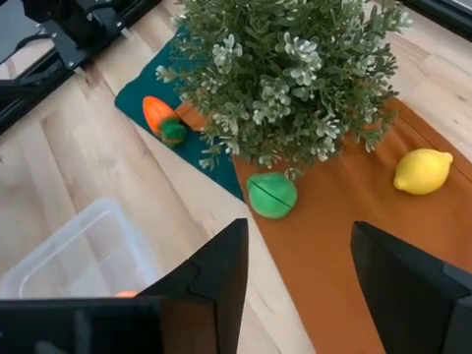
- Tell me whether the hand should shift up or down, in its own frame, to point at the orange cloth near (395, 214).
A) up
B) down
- B
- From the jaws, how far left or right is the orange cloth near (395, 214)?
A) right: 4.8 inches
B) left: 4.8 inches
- A
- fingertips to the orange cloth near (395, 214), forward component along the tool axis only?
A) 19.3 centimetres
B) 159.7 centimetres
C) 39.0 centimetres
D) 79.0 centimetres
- A
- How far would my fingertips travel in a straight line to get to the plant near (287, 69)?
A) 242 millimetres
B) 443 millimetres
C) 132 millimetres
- C
